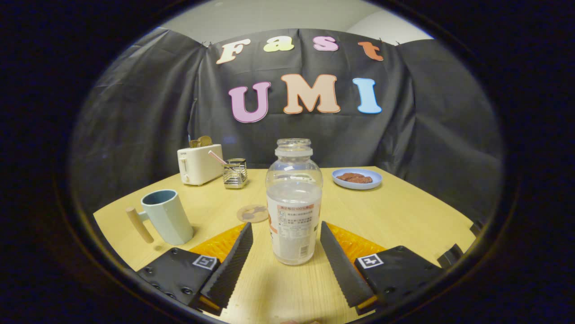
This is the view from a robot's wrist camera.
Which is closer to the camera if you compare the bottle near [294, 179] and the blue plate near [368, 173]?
bottle
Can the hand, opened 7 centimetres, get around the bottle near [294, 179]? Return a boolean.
True
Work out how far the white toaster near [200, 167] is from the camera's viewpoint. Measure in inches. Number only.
19.4
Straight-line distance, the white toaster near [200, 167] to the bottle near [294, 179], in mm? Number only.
503
